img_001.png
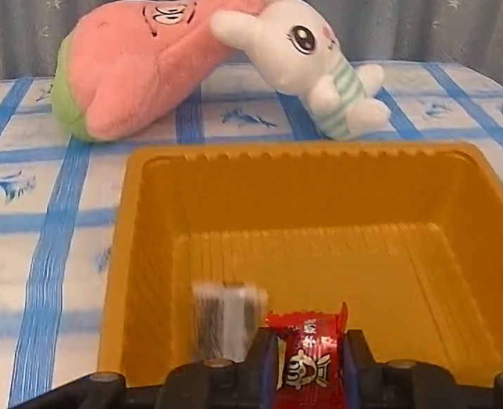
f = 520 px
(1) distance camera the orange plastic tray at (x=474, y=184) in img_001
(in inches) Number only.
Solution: 15
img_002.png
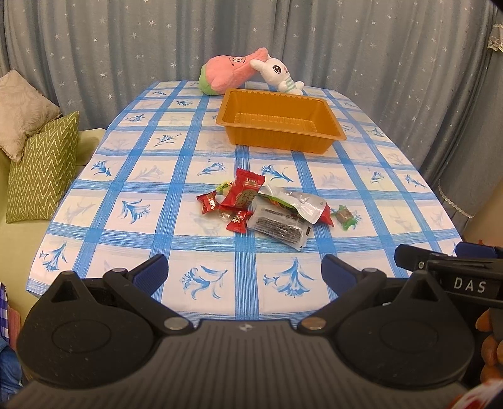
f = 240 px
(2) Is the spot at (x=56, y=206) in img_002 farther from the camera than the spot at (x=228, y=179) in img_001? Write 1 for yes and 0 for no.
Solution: 1
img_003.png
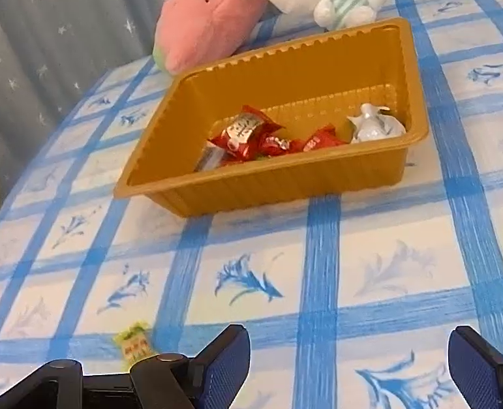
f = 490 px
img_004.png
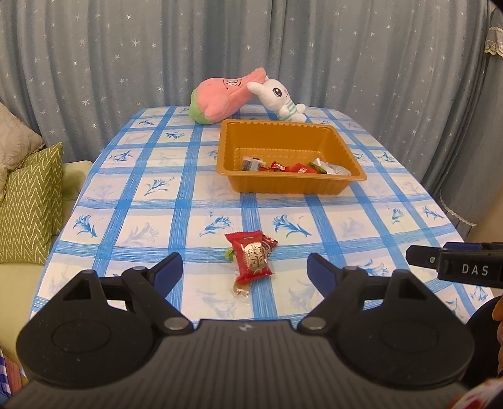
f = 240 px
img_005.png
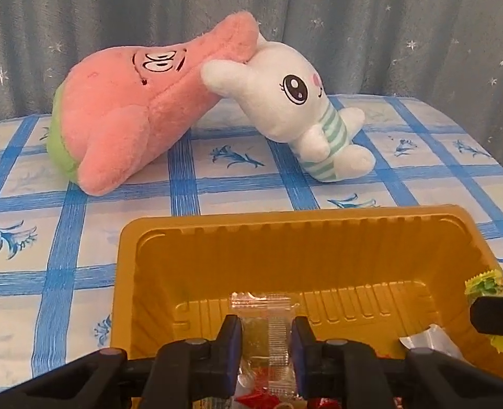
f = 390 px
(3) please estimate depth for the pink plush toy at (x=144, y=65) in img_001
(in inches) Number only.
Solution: 18
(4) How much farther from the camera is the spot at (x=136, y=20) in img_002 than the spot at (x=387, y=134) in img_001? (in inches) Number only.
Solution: 5
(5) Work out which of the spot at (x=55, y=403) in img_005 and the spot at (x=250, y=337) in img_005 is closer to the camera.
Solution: spot at (x=55, y=403) in img_005
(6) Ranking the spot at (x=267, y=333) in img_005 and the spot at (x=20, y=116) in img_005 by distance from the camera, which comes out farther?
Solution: spot at (x=20, y=116) in img_005
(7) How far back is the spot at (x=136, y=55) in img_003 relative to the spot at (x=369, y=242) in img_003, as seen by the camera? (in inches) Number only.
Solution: 24
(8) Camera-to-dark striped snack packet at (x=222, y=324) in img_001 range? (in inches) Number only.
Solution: 12
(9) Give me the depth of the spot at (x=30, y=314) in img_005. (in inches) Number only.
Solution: 11
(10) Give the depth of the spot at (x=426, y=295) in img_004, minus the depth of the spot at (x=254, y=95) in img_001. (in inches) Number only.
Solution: -22
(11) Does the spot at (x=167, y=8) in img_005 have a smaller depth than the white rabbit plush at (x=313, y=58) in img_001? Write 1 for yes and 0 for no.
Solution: 0
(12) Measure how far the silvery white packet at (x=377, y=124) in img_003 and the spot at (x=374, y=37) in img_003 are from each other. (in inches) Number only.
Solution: 5
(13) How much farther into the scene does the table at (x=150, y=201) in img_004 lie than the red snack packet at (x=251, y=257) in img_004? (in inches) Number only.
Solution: 5
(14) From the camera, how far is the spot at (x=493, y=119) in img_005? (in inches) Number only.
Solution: 30
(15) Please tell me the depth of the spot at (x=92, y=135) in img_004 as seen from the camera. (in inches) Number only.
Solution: 33
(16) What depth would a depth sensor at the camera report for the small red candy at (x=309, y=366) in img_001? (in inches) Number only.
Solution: 6
